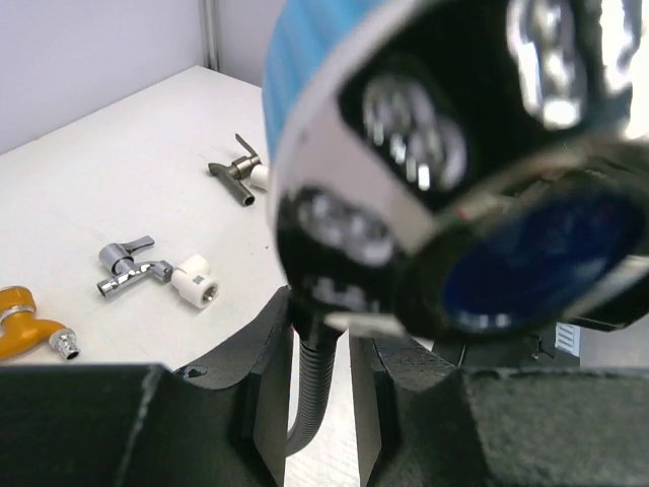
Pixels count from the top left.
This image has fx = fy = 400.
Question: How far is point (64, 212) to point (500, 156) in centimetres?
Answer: 62.5

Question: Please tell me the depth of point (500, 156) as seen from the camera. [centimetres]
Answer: 6.0

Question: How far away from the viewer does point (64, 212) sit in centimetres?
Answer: 54.7

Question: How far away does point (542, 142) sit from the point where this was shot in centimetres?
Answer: 5.8

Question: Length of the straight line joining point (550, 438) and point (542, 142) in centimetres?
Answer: 4.4

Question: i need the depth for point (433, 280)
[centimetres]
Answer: 7.5

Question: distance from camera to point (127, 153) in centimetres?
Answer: 65.4

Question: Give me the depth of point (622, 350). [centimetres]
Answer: 50.5

